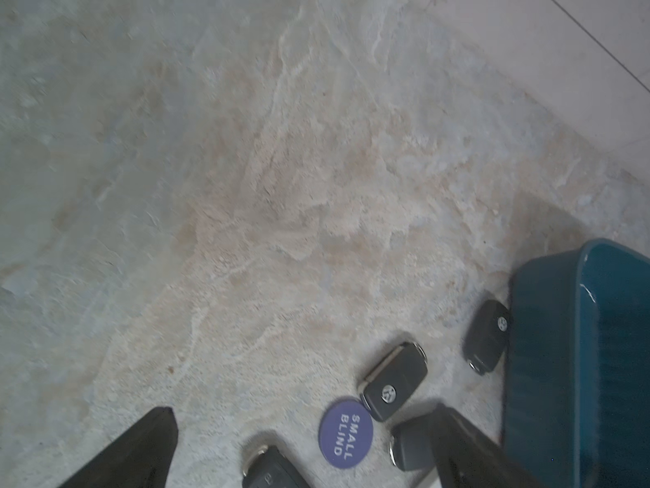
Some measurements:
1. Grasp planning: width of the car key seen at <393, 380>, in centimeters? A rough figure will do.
4 centimeters.
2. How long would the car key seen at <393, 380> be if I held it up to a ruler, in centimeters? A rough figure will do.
7 centimeters.
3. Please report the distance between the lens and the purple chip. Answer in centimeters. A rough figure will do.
22 centimeters.
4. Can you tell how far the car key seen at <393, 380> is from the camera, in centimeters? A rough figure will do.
22 centimeters.
